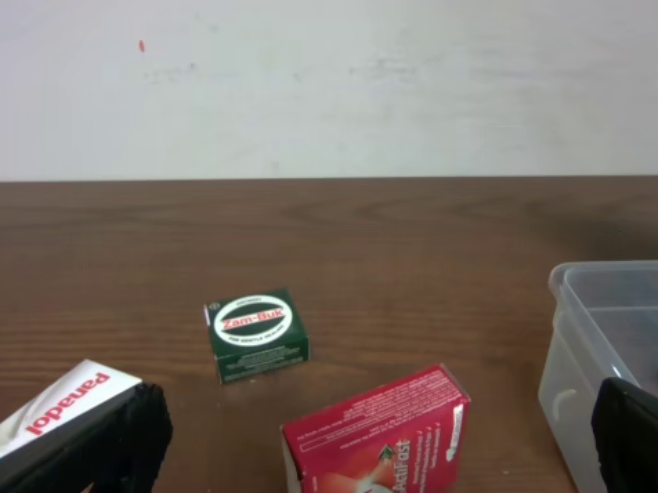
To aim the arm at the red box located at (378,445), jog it 0.3 cm to the right and 9.2 cm down.
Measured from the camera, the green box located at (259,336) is 31.3 cm away.
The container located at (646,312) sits 26.6 cm from the gripper's fingertips.
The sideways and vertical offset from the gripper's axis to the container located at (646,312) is 18.0 cm to the right and 9.5 cm down.
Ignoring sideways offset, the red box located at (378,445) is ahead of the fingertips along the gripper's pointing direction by 6.6 cm.
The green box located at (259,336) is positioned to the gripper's left.
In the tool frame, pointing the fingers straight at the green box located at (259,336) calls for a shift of 7.8 cm to the left and 12.3 cm down.
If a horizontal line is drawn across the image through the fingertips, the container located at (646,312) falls above it.
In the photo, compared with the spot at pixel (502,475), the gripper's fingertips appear higher.
